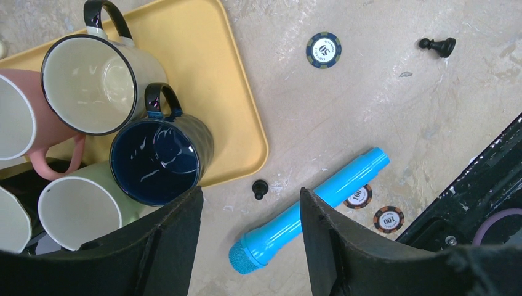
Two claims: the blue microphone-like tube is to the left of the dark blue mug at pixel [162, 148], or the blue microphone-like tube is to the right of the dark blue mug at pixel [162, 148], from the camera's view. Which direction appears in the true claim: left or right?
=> Right
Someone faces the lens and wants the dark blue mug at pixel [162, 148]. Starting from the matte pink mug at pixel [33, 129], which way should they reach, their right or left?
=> Left
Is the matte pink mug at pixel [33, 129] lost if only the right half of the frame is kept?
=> Yes
